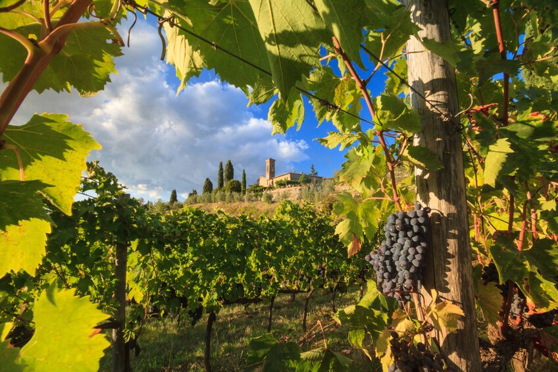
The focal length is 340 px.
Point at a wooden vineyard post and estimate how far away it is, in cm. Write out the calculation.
Pixel: (122, 310)
Edges: (118, 371), (122, 243)
Size in pixels = √((122 − 118)² + (371 − 243)²) = 128 px
Physical size ≈ 72.5 cm
Distance from the camera = focal length × physical size / size in pixels = 340 × 72.5 / 128 = 192.6 cm
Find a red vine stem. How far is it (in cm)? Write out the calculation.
Pixel: (373, 114)
Edges: (333, 36), (402, 209)
Size in pixels = √((402 − 333)² + (209 − 36)²) = 186 px
Physical size ≈ 41.5 cm
Distance from the camera = focal length × physical size / size in pixels = 340 × 41.5 / 186 = 75.9 cm
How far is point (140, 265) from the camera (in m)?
2.280
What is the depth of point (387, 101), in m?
0.720
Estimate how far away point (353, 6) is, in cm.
41.0
